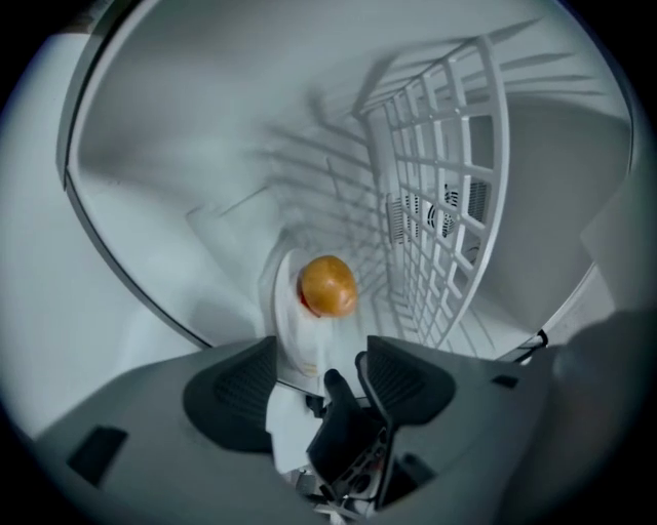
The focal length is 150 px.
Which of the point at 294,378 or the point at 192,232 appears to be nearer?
the point at 192,232

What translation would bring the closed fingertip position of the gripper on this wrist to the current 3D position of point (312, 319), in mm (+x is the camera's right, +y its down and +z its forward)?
(-28, 20, 84)

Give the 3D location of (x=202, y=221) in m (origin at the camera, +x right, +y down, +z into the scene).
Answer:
(-0.076, -0.025, 0.077)

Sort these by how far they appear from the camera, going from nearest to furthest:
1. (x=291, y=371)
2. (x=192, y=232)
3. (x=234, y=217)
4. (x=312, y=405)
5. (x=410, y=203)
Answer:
(x=192, y=232), (x=234, y=217), (x=291, y=371), (x=410, y=203), (x=312, y=405)

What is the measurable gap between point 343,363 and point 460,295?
237 millimetres

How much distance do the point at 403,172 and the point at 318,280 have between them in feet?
0.536

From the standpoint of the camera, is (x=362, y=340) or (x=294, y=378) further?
(x=362, y=340)

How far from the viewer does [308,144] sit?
174mm

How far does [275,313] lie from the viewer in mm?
127

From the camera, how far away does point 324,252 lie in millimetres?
283

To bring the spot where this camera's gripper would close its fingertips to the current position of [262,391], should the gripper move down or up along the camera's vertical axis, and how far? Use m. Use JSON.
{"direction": "down", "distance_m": 0.022}

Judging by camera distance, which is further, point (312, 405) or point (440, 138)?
point (312, 405)

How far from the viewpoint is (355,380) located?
9.14 inches

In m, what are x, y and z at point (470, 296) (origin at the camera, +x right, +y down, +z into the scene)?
(0.116, 0.028, 0.099)

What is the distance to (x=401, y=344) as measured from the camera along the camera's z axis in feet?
0.240

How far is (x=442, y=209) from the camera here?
10.9 cm

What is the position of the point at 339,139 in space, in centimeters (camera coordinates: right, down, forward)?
(1.4, -16.2, 17.1)

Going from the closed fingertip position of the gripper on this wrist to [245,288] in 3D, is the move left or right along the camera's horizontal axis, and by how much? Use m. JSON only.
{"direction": "left", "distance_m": 0.069}

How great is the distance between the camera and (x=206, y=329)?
70 mm

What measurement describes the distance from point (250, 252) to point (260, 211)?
0.050m

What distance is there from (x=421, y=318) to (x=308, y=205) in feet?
0.840

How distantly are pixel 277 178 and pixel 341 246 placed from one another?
152 millimetres

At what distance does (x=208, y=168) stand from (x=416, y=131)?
16.9cm

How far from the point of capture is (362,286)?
0.338m

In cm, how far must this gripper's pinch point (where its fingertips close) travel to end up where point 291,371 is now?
7.7

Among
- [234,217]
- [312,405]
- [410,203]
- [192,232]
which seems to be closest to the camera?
[192,232]

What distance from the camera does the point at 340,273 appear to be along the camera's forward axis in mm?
159
